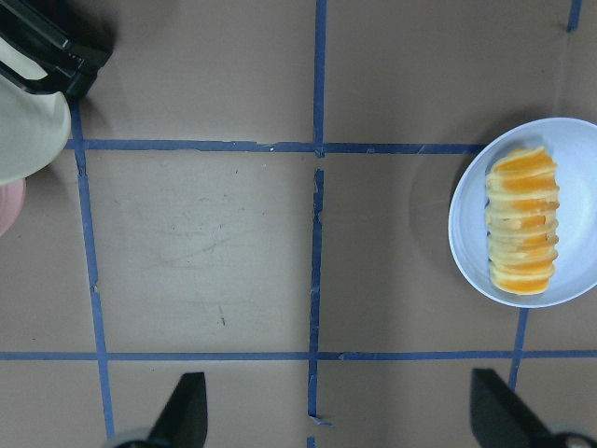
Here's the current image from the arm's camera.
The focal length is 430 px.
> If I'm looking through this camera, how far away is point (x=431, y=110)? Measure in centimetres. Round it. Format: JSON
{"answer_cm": 43}
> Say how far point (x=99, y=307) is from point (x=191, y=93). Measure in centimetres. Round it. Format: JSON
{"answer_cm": 25}
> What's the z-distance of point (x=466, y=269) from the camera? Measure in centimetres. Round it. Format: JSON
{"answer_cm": 46}
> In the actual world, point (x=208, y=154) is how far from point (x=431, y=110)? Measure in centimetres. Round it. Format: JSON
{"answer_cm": 23}
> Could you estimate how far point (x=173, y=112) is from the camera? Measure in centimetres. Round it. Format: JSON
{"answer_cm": 43}
